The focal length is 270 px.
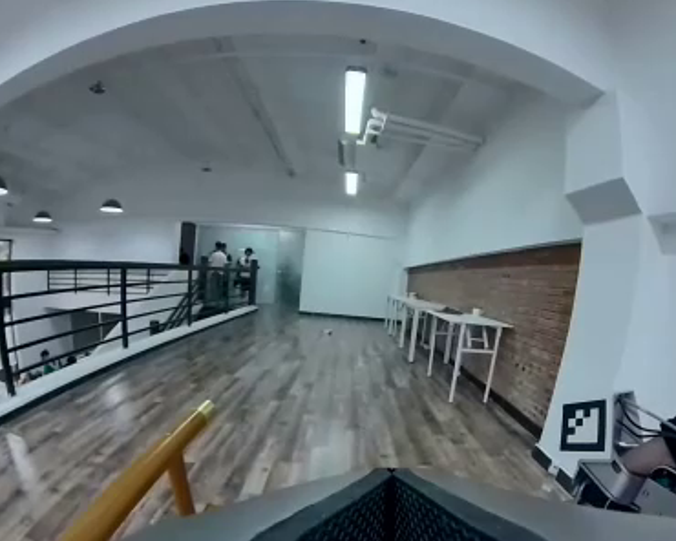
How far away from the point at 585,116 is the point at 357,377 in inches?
106.96

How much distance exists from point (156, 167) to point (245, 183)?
79.18 inches

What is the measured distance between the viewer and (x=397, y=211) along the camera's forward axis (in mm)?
5727

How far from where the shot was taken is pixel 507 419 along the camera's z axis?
1732mm

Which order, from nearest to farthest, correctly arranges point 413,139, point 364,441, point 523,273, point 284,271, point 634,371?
1. point 634,371
2. point 364,441
3. point 523,273
4. point 413,139
5. point 284,271

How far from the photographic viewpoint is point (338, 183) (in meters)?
5.654

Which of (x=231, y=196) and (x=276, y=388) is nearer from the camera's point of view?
(x=276, y=388)

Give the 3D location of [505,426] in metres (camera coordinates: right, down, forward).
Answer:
(1.248, 1.144, 1.614)

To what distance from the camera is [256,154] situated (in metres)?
5.238

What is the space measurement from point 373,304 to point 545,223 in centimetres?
420.5

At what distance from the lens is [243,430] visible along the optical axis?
1524mm

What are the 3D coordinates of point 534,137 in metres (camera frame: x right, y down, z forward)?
(1.541, -1.186, 1.925)

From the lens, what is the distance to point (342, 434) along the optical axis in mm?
1552

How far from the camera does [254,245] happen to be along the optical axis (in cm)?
581.6

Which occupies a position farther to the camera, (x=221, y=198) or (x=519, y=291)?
(x=221, y=198)

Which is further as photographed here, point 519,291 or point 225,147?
point 225,147

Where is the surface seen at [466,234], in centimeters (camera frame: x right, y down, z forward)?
(147.1, -46.1, 305.1)

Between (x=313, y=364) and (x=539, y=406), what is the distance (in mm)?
2259

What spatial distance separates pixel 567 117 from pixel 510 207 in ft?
3.358

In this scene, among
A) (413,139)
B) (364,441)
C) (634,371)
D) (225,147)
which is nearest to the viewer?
(634,371)

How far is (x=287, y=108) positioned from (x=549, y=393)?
14.348ft

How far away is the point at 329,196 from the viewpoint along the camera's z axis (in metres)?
5.702

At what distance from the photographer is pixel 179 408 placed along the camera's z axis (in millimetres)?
1716
